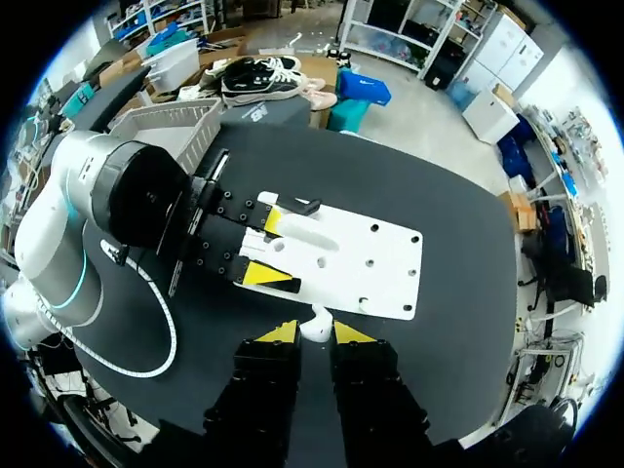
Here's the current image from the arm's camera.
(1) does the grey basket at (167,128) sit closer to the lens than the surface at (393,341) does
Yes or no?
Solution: no
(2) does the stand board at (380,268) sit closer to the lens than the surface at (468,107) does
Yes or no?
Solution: yes
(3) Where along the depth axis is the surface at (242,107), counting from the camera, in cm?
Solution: 55 cm
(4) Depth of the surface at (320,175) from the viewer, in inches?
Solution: 14 in
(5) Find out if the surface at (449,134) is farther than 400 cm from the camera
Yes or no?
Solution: no
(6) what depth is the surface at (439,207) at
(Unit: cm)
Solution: 38 cm
